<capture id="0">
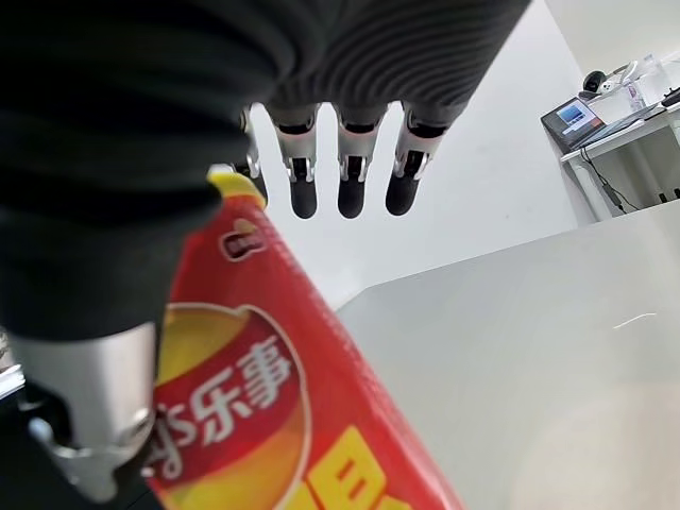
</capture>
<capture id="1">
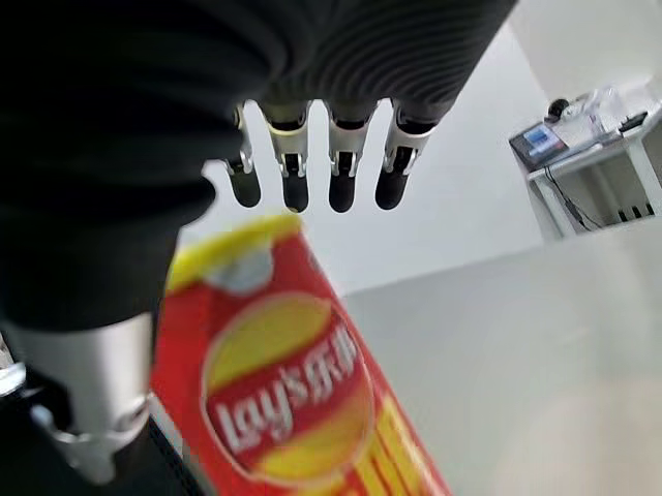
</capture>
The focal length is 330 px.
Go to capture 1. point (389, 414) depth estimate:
98 mm
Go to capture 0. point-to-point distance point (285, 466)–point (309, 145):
114 mm
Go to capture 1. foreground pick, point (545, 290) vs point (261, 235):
point (261, 235)
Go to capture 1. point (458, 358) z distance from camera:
303 mm
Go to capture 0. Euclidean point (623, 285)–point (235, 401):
315 mm
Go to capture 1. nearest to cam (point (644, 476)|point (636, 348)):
point (644, 476)
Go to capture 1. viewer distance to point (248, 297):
90 mm
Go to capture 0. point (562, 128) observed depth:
1450 mm
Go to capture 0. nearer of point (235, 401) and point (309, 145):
point (235, 401)
